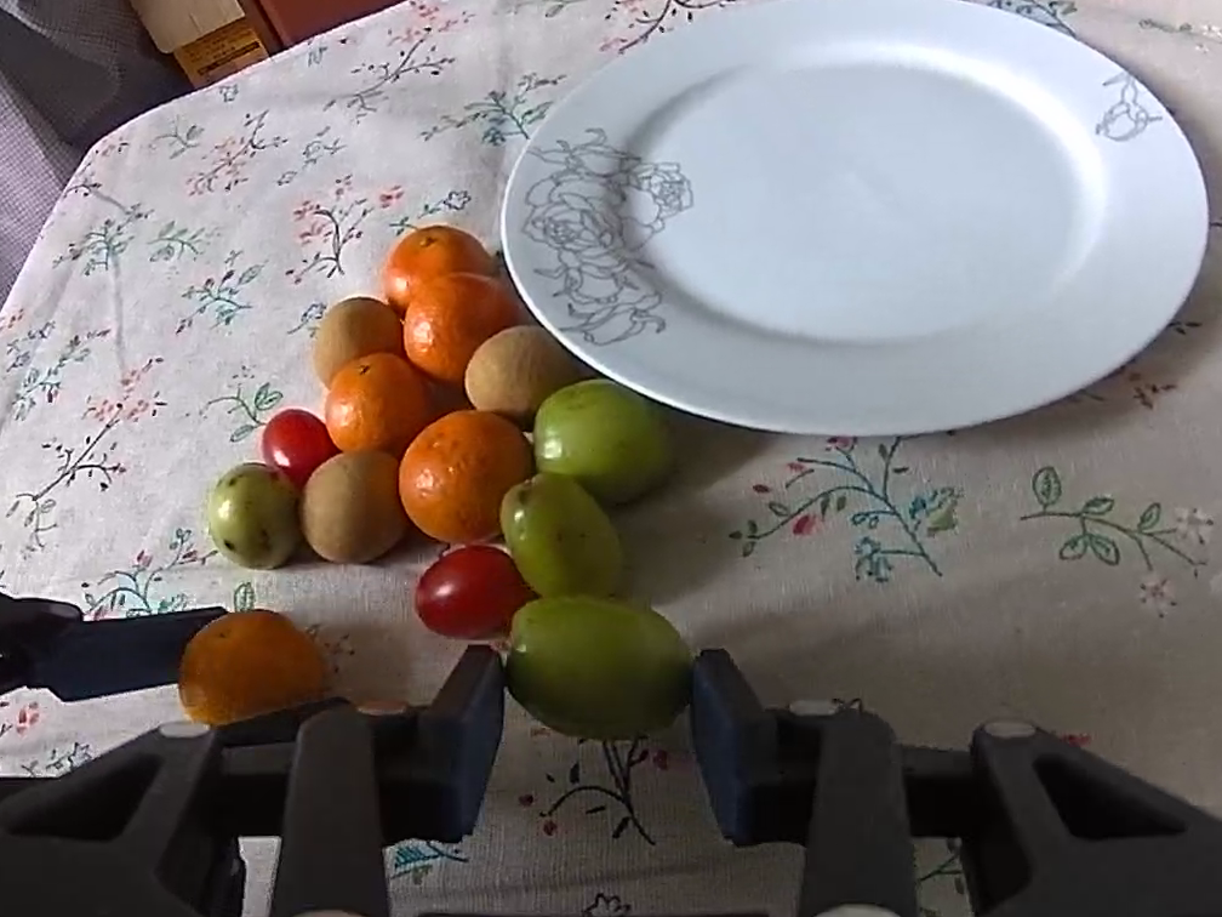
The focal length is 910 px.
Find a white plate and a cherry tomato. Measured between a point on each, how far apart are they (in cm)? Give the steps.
White plate: at (1148, 319), depth ≈ 18.3 cm
Cherry tomato: at (472, 592), depth ≈ 19.8 cm
Gap in the image plane ≈ 17.0 cm
Depth gap = 19.8 - 18.3 = 1.5 cm
Straight-line distance = √(gap in the image plane² + depth gap²) = √(17.0² + 1.5²) = 17.1 cm
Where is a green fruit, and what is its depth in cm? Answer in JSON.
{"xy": [597, 667], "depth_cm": 13.8}
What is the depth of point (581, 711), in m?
0.138
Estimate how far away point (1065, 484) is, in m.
0.184
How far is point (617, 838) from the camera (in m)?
0.170
